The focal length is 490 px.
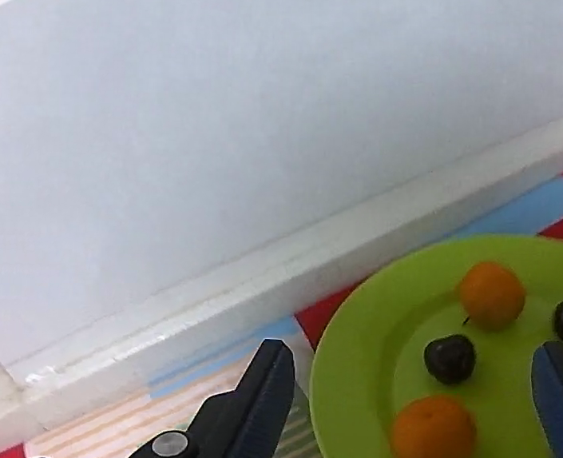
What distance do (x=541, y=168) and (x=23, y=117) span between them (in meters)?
0.35

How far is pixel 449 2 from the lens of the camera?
0.846 ft

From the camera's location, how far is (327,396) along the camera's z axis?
0.25 metres

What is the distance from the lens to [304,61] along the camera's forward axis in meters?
0.25

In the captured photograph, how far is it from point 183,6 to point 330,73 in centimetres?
9.0

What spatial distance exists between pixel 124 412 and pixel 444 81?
0.29m

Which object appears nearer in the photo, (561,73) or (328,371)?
(328,371)

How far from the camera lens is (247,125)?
25.7cm

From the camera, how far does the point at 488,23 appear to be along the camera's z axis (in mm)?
275

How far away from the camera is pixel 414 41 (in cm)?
26.5

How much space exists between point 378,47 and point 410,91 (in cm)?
3.8

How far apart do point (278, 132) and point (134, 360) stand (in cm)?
15.9

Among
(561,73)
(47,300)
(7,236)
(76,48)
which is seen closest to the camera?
(76,48)

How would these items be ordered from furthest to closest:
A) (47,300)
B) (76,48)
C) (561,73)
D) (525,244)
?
(561,73)
(525,244)
(47,300)
(76,48)

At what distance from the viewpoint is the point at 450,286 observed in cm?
29.6

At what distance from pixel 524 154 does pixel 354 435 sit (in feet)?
0.80

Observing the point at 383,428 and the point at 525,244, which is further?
the point at 525,244

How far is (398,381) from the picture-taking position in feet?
0.86

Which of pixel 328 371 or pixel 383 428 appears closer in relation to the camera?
pixel 383 428

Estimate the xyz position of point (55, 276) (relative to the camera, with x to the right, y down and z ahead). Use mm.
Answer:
(-129, 26, 254)

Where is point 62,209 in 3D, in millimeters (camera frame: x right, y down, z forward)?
(-116, -9, 239)

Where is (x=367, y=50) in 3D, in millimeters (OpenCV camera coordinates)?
(45, -99, 259)

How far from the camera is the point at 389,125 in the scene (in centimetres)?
29.0
